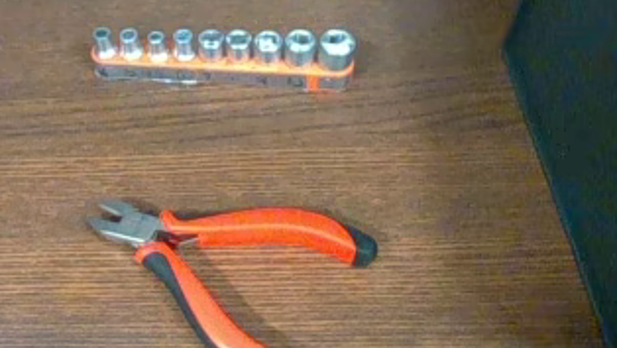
Q1. How far would I have to move to get from pixel column 549, row 128 to pixel column 535, row 299 in a straight line? In inches, please.
A1. 3.0 in.

Q2. Which one's further back, pixel column 549, row 128 or pixel column 454, row 321?
A2. Pixel column 549, row 128.

Q3. Camera distance of pixel column 535, row 299? In inches, please.
A3. 9.6 in.

Q4. please estimate depth for pixel column 564, row 317
In inches, please.
A4. 9.5 in.

